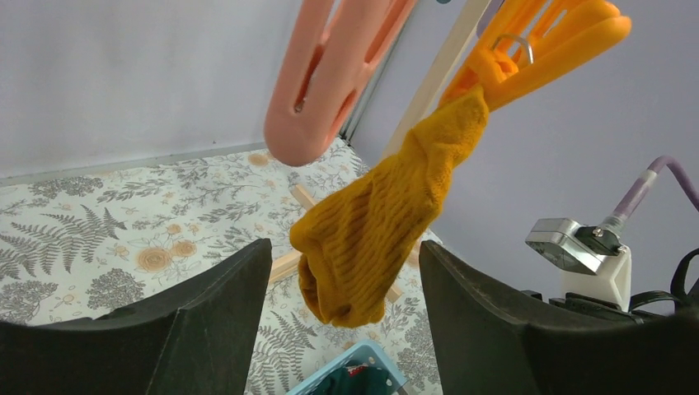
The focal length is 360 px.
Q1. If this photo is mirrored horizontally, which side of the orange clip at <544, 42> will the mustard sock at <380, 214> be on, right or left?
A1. right

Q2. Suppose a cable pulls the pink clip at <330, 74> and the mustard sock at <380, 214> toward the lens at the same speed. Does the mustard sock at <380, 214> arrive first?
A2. no

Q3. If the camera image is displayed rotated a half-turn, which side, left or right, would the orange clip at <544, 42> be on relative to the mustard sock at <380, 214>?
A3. left

